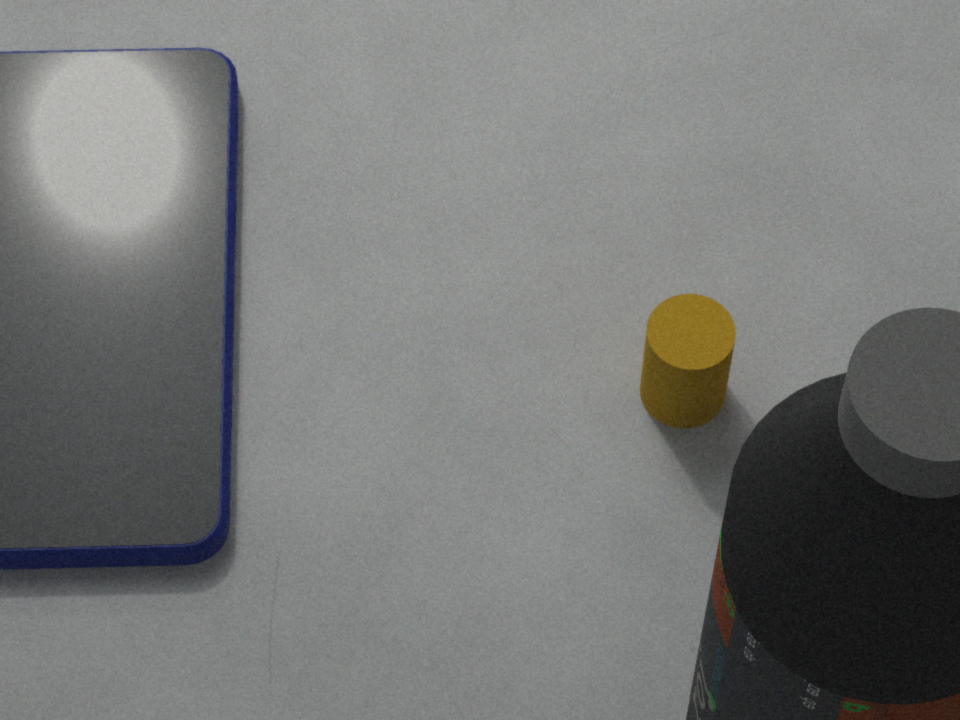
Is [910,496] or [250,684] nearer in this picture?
[910,496]

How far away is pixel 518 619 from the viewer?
0.594 metres

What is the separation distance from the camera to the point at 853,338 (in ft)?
2.076

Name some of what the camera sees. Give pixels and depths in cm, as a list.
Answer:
- cap (687, 360): 59.7 cm

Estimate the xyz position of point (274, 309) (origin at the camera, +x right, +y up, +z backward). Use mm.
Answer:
(-49, 12, -636)

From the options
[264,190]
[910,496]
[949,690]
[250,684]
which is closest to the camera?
[910,496]

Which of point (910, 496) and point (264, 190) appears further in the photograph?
point (264, 190)

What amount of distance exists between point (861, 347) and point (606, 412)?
178 millimetres

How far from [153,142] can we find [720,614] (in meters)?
0.218

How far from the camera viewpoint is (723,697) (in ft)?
1.719

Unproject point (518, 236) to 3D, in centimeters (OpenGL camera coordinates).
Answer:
(0.9, 3.0, -64.7)

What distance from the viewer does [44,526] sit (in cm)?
59.6

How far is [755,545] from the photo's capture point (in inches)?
18.78

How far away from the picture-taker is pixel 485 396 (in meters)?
0.624

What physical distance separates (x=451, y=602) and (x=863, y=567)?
15.5cm

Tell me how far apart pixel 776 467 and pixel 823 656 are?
3.5 cm

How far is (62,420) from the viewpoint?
0.610 metres

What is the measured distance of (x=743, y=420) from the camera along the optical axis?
621 mm
